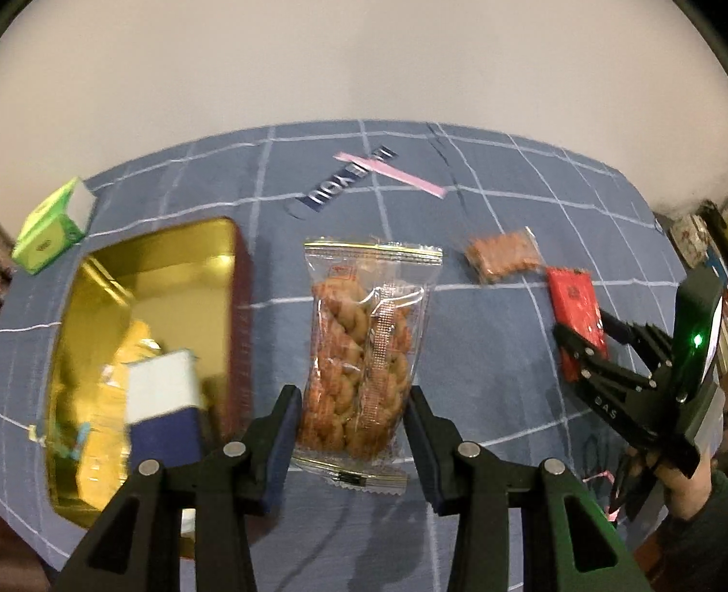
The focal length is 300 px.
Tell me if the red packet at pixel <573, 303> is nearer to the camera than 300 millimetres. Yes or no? yes
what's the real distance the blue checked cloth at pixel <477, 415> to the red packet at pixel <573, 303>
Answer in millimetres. 140
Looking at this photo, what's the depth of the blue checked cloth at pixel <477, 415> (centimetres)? 19.0
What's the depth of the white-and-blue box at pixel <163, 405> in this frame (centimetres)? 13.8
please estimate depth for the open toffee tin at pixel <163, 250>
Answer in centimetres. 22.0
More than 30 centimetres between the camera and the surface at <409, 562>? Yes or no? no
